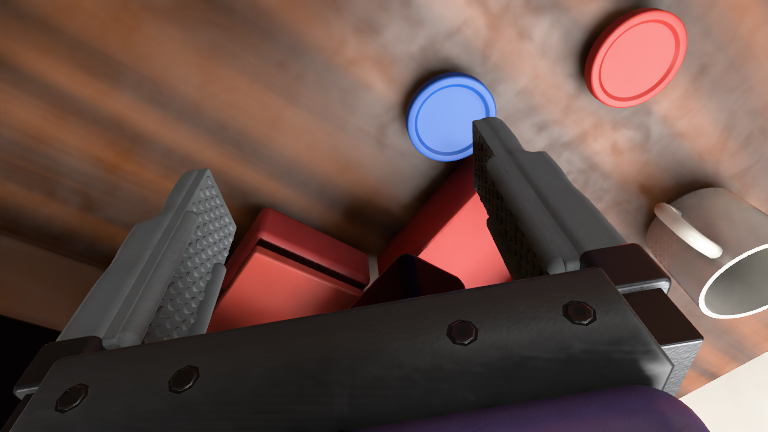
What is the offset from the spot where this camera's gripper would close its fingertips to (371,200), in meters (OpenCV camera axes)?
(0.004, 0.002, 0.171)

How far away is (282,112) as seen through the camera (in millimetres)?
274

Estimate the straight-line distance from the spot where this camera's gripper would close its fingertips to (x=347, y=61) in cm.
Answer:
13.5

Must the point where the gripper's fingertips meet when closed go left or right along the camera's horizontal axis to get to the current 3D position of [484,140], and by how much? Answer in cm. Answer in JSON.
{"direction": "right", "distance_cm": 4.6}

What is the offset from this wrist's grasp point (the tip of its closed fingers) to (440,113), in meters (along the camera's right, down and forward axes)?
(0.051, -0.053, 0.115)

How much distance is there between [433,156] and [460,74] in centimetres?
5.7

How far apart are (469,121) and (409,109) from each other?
0.042 metres

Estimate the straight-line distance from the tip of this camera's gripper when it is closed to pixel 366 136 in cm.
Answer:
14.4

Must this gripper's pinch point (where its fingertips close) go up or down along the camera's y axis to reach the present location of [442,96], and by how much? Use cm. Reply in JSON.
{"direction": "up", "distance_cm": 6.2}

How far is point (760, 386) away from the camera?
1.570m

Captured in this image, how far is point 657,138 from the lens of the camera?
0.312m

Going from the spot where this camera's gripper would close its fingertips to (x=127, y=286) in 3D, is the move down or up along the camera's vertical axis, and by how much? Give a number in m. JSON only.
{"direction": "down", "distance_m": 0.032}

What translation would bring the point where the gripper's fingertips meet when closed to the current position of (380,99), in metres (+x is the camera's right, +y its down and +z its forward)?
(0.011, -0.064, 0.122)

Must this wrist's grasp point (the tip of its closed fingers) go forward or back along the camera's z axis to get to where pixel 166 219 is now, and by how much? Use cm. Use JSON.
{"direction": "back", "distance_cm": 3.3}

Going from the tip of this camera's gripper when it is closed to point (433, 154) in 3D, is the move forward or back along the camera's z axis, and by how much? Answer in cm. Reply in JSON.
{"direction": "forward", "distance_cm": 13.1}

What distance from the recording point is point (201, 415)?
0.057 metres

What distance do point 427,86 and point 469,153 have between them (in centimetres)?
5.8

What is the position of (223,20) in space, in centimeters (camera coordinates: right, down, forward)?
(-9.4, -11.5, 23.8)

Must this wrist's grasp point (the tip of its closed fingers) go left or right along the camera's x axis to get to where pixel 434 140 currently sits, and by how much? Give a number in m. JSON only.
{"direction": "right", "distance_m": 0.049}

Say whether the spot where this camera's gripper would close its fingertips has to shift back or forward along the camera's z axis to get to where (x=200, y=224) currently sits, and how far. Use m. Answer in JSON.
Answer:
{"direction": "back", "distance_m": 0.021}
